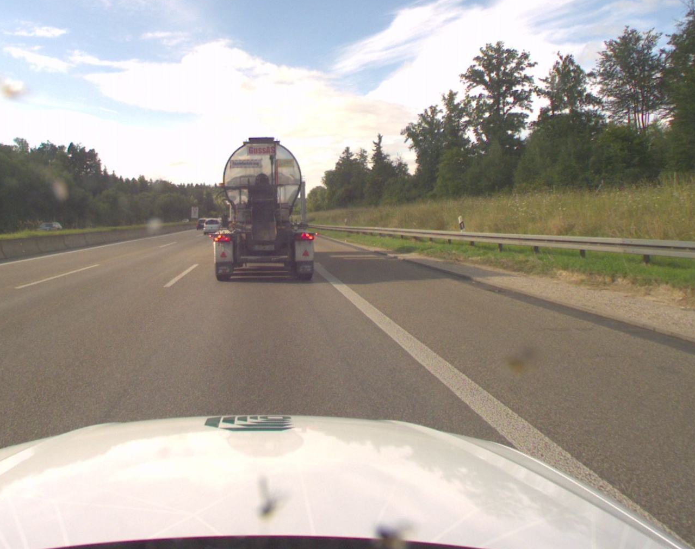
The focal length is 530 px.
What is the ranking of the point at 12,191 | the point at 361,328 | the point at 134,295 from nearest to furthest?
1. the point at 361,328
2. the point at 134,295
3. the point at 12,191

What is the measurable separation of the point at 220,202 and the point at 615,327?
328 inches

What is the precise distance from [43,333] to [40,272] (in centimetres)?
903

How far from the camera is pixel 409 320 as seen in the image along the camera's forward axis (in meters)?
8.20

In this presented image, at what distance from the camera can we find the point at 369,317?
8.28 metres

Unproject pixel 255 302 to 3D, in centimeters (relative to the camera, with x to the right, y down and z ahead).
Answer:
(-172, 50, 942)

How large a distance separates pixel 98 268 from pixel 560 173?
55.5m

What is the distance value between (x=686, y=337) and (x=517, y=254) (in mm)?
9193

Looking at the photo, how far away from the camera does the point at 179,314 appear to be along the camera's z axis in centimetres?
814

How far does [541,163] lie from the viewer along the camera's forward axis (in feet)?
252

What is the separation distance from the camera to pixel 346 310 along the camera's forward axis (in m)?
8.97

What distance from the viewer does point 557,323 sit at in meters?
8.18

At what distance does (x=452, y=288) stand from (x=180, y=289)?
576cm

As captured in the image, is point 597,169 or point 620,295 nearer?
point 620,295

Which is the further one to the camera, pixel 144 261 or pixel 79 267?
pixel 144 261

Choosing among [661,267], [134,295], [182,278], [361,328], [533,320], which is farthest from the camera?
[182,278]

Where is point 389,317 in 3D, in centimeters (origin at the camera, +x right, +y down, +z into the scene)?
(53, 61, 832)

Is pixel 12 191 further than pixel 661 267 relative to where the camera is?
Yes

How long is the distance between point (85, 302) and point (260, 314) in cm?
358

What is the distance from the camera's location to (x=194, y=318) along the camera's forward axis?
25.8ft

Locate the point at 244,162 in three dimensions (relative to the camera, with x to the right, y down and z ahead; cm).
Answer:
(-265, -279, 1285)

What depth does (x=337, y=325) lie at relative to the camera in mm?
7650

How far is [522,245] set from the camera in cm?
1915
